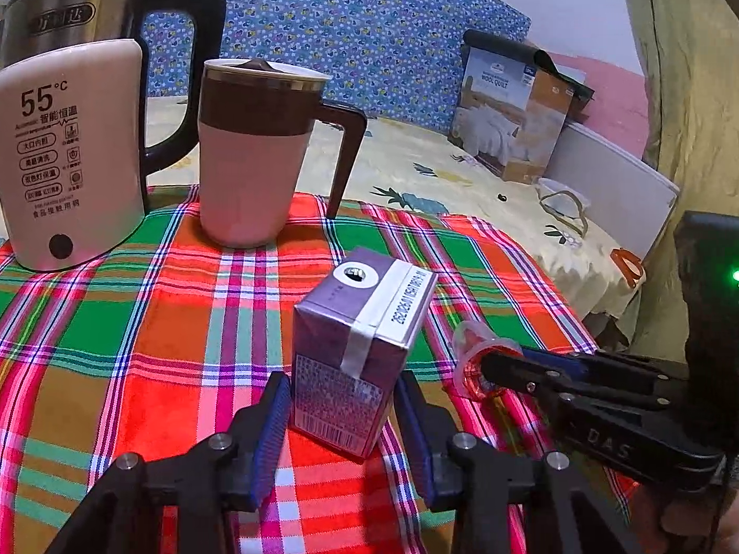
- the lidded mug located at x=252, y=149 to the purple drink carton located at x=352, y=348 dist (inches): 5.6
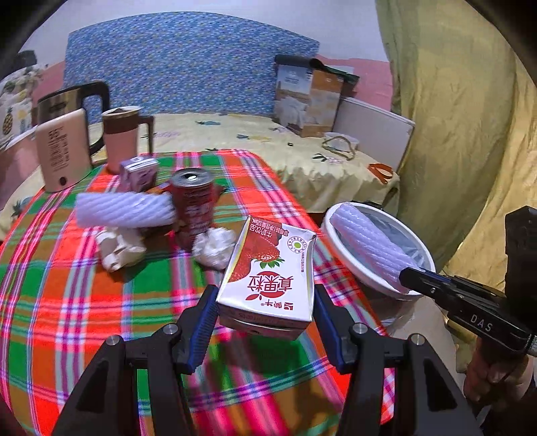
- the sleeve located at x=365, y=249 to the red can located at x=193, y=205 dist (inches): 6.8
